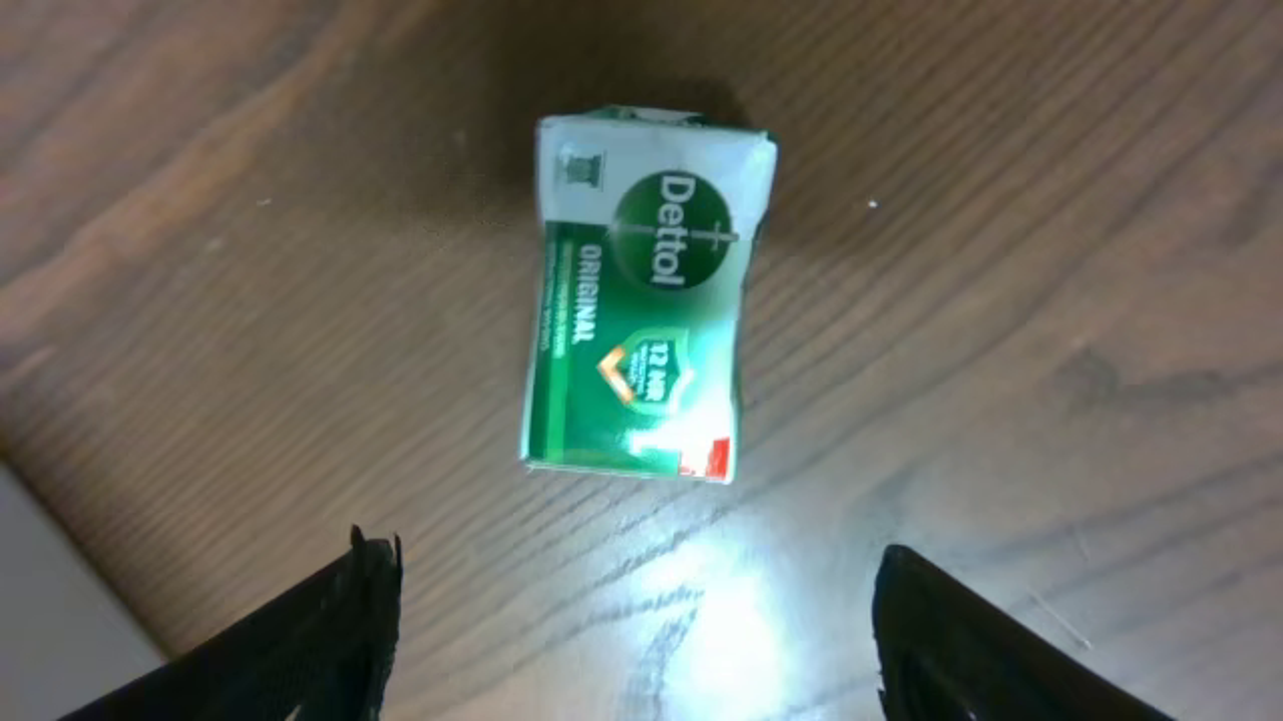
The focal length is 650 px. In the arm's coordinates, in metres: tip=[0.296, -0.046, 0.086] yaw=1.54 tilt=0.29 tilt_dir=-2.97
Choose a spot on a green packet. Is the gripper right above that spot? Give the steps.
Green packet: pixel (656, 177)
Spot straight below the gripper: (652, 460)
Offset right in the image ~ 0.000 m
Offset up in the image ~ 0.068 m
Image right, in the arm's axes = (cos(yaw), sin(yaw)) = (cos(1.54), sin(1.54)) = (0.031, 1.000)
Image up, in the arm's axes = (-sin(yaw), cos(yaw)) = (-1.000, 0.031)
Move = offset right * image right + offset up * image up = 0.000 * (0.031, 1.000) + 0.068 * (-1.000, 0.031) = (-0.068, 0.002) m
New position = tip + move = (0.296, -0.046) + (-0.068, 0.002) = (0.228, -0.044) m
Distance to move = sqrt((-0.068)**2 + 0.002**2) = 0.068 m
Lined up (within 0.02 m)? 0.068 >= 0.02, so no
